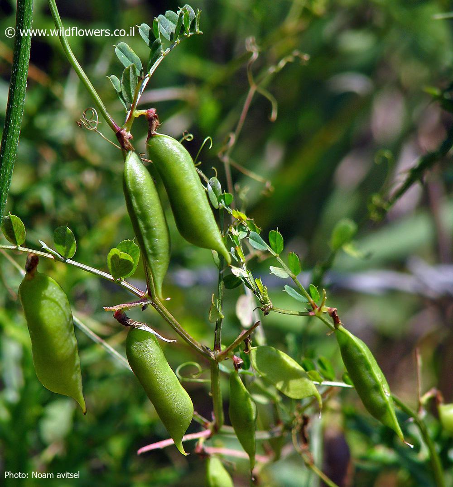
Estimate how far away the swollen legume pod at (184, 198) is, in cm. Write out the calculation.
Edge pixels: (153, 134), (229, 263)
Real span ~ 3.1 cm
Apparent span = sqrt((229 - 153)**2 + (263 - 134)**2) = 150 px
Focal length ~ 2400 px
Depth = focal length * real span / apparent span = 2400 * 3.1 / 150 = 49.6 cm
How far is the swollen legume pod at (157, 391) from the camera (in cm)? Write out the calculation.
Edge pixels: (130, 329), (185, 455)
Real span ~ 2.8 cm
Apparent span = sqrt((185 - 130)**2 + (455 - 329)**2) = 137 px
Depth = focal length * real span / apparent span = 2400 * 2.8 / 137 = 49.1 cm
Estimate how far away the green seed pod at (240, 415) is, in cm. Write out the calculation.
Edge pixels: (234, 370), (252, 472)
Real span ~ 2.2 cm
Apparent span = sqrt((252 - 234)**2 + (472 - 370)**2) = 104 px
Depth = focal length * real span / apparent span = 2400 * 2.2 / 104 = 50.8 cm
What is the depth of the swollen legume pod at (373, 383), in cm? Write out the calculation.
Edge pixels: (343, 327), (400, 439)
Real span ~ 2.6 cm
Apparent span = sqrt((400 - 343)**2 + (439 - 327)**2) = 126 px
Depth = focal length * real span / apparent span = 2400 * 2.6 / 126 = 49.5 cm
